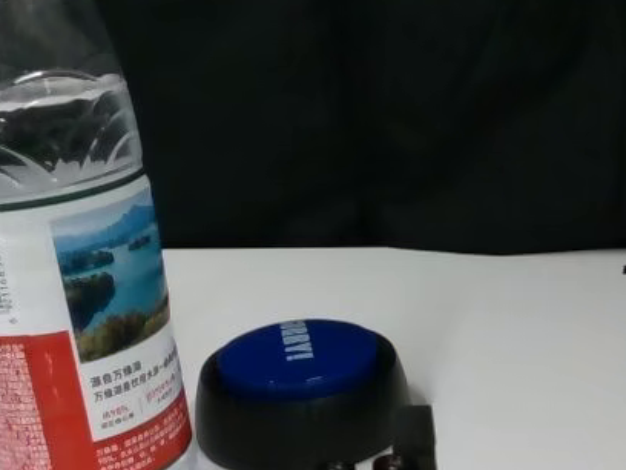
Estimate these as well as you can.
Of pixel (470, 135) and pixel (531, 458), which lies nearer to the camera?
Answer:
pixel (531, 458)
How far does the camera sit from pixel (309, 269) in centimeters?
Answer:
58.8cm
From the camera's viewpoint, is pixel (247, 71) closer in than pixel (74, 74)? Yes or no?
Answer:
no
Say whether pixel (261, 48) is located less than 100cm from the camera that shot this. Yes or no?
Answer:
yes
Any idea how far pixel (470, 135) is from pixel (261, 48) in centimeters?
Answer:
14.2cm
Can you tell how far pixel (264, 214) is from the camera in centimeters?
Answer:
63.8cm
How distant is pixel (531, 458) from pixel (264, 214) in centimeters?
Answer:
33.7cm
How far is pixel (309, 269) located from pixel (74, 74) in centimeters?
Answer:
34.6cm
